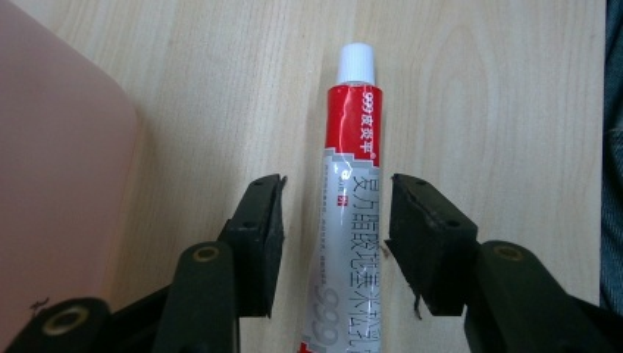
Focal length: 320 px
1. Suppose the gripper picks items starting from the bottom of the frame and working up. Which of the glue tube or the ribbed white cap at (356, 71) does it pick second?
the ribbed white cap
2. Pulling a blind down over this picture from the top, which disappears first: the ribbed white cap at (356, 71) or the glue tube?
the ribbed white cap
